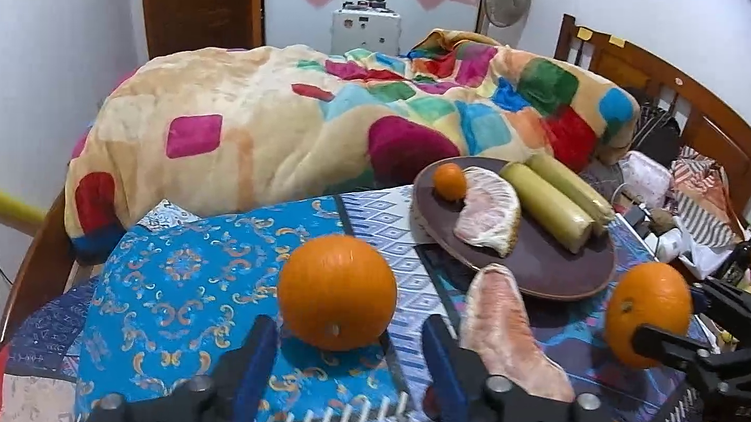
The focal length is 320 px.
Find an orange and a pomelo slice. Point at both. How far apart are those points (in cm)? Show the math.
Orange: at (337, 293), depth ≈ 14.0 cm
Pomelo slice: at (511, 337), depth ≈ 14.8 cm
Difference in the image plane ≈ 9.5 cm
Depth difference = 14.8 − 14.0 = 0.8 cm
Total distance = √(difference in the image plane² + depth difference²) = √(9.5² + 0.8²) = 9.5 cm
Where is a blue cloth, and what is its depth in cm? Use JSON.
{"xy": [168, 290], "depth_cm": 20.0}
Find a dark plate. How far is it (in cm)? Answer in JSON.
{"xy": [568, 269], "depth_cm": 21.5}
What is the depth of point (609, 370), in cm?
15.2
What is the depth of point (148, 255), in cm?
22.1
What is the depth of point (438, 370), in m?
0.093
